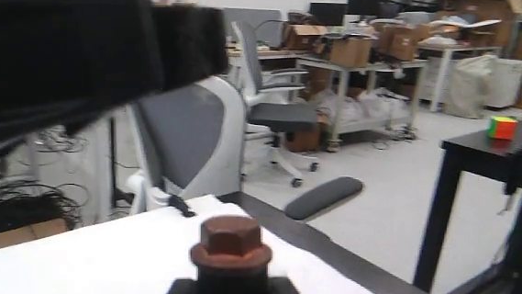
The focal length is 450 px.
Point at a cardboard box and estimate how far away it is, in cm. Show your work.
Position in the image: (300, 36)
Edges: (285, 37), (318, 37)
Apparent span = 318 - 285 = 33 px
Real span ≈ 27.1 cm
Depth = focal length · real span / apparent span = 450 · 27.1 / 33 = 369.5 cm
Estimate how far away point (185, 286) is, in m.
0.11
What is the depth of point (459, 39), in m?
4.79
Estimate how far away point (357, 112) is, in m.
3.78
